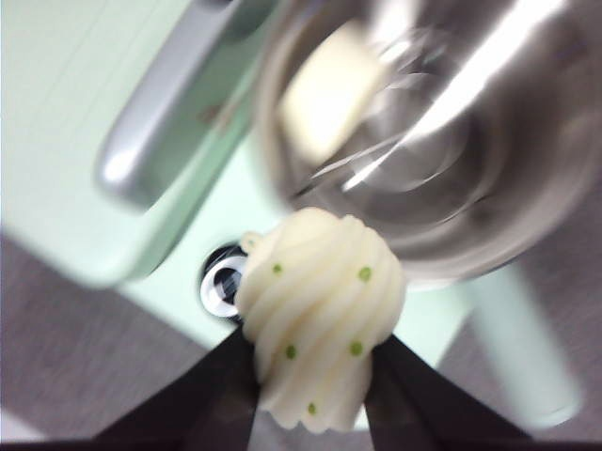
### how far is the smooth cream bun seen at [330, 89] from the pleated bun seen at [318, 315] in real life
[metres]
Somewhere around 0.128 metres.

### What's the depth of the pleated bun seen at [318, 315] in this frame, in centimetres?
Approximately 10.1 centimetres.

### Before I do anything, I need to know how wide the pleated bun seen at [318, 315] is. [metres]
The pleated bun seen at [318, 315]: about 0.040 metres.

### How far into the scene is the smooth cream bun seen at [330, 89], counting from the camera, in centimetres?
Around 19.7 centimetres.

